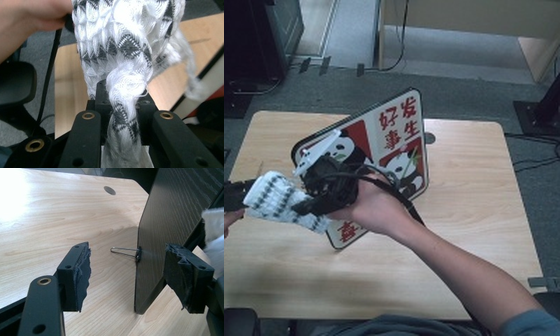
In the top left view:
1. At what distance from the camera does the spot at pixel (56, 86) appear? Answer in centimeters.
36.4 centimeters
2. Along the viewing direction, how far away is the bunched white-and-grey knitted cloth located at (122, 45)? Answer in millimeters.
75 millimeters
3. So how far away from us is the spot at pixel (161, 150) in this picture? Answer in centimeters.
6.6 centimeters
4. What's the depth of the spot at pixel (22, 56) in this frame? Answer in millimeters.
1246 millimeters
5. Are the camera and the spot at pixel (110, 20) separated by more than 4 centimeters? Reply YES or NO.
YES
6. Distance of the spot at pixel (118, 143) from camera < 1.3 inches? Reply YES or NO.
NO
